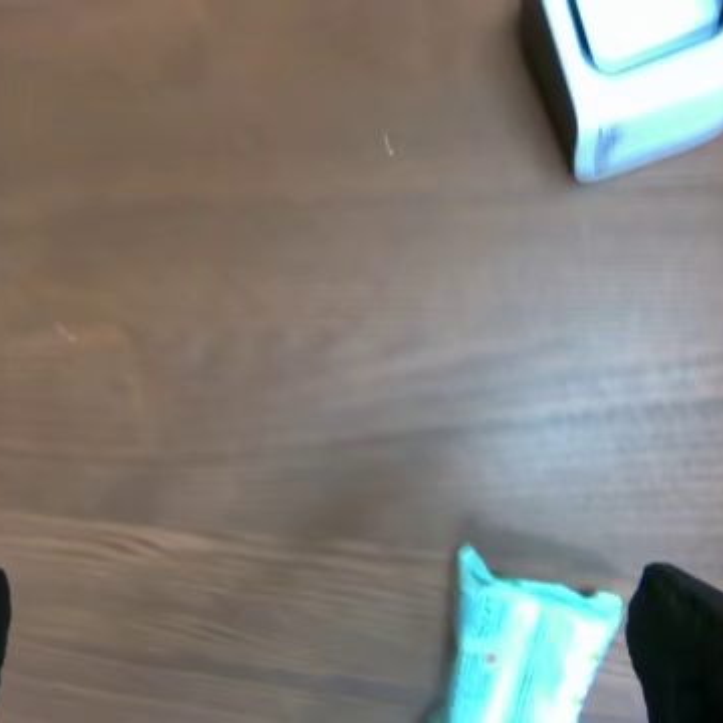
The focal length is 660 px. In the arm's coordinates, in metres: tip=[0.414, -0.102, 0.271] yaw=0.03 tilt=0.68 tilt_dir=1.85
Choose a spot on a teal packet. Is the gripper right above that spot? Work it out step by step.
Teal packet: pixel (535, 629)
Going straight down, the gripper lands at: (406, 521)
Offset right in the picture ≈ 0.063 m
Offset up in the picture ≈ -0.049 m
Picture right, in the arm's axes = (cos(yaw), sin(yaw)) = (cos(0.03), sin(0.03)) = (1.000, 0.030)
Picture up, in the arm's axes = (-sin(yaw), cos(yaw)) = (-0.030, 1.000)
Move = offset right · picture right + offset up · picture up = 0.063 · (1.000, 0.030) + (-0.049) · (-0.030, 1.000) = (0.064, -0.047) m
Target = tip + move = (0.414, -0.102) + (0.064, -0.047) = (0.478, -0.149) m
Distance to move = √(0.064² + (-0.047)²) = 0.079 m
Lined up (within 0.02 m)? 0.079 ≥ 0.02, so no
